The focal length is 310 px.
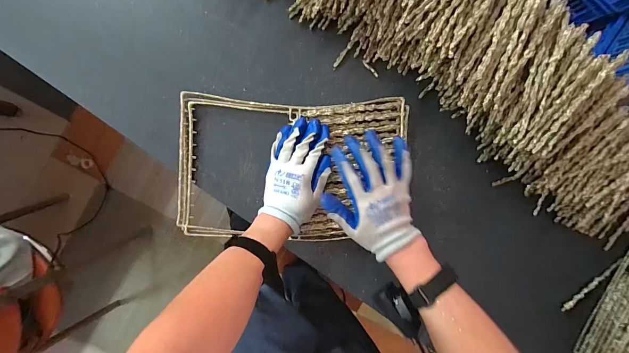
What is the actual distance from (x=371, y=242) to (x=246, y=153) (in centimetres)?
24.7

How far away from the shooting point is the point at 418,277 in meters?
0.395

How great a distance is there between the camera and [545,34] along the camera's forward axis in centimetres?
42.4

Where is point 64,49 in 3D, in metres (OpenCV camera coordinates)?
(-0.378, -0.193, 0.464)

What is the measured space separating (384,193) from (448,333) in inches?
7.09

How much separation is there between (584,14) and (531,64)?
792 millimetres

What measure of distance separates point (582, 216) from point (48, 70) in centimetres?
89.2

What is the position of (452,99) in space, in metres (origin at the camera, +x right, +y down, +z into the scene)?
(0.228, -0.128, 0.505)

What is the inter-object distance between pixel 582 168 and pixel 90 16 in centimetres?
80.4

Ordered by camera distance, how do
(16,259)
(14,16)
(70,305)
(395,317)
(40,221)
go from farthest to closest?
1. (70,305)
2. (40,221)
3. (16,259)
4. (14,16)
5. (395,317)

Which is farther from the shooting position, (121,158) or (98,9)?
(121,158)

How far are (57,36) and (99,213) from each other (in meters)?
0.893

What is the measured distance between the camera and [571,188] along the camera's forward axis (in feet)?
1.628

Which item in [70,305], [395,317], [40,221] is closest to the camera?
[395,317]

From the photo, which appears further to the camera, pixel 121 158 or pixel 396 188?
pixel 121 158

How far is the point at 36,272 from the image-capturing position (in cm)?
76.2

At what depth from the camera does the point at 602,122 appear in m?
0.464

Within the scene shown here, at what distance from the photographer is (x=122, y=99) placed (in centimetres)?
47.6

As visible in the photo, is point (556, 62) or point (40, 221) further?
point (40, 221)

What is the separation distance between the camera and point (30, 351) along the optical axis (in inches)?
28.64

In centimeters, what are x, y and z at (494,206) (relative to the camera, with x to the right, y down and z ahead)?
(32.6, 5.5, 55.5)

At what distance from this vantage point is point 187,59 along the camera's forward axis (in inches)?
19.31

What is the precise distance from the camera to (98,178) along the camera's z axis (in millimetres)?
1181
